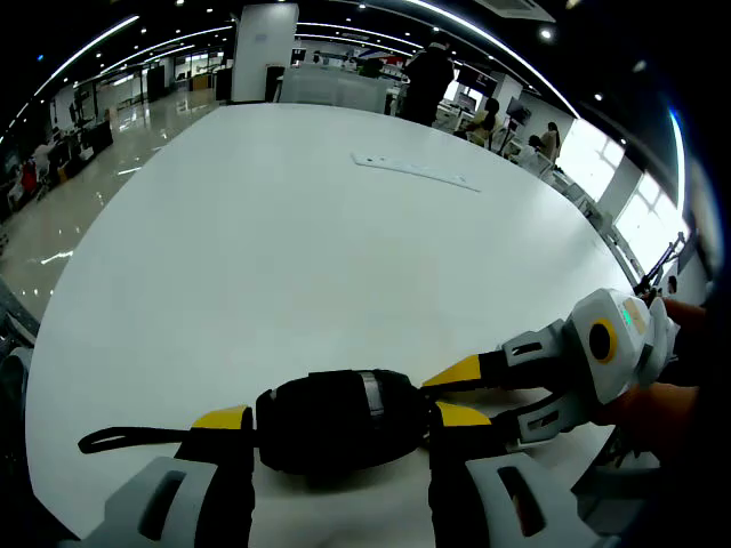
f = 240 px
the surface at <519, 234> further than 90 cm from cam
No.
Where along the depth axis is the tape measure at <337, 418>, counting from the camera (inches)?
Estimated at 3.1 in.
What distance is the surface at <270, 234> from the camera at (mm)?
It's 246 mm away.
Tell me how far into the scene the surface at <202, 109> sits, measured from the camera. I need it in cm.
51.8 cm, roughly.
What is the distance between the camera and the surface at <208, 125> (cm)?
I'd estimate 46.4 cm.
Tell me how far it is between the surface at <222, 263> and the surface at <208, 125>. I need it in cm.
roughly 56.7 cm
